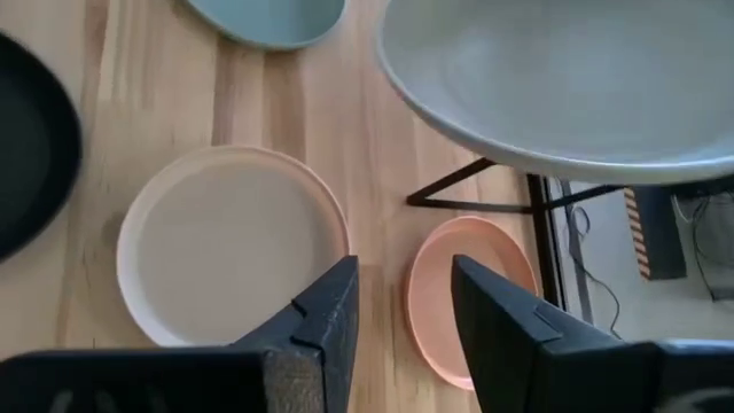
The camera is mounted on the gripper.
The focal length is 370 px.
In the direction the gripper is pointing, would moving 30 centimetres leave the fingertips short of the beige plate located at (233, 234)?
no
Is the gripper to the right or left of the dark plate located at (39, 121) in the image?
right
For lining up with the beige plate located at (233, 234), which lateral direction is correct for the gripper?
left
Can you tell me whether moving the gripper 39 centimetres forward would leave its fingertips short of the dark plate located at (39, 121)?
no
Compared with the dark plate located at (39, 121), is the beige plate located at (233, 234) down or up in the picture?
down
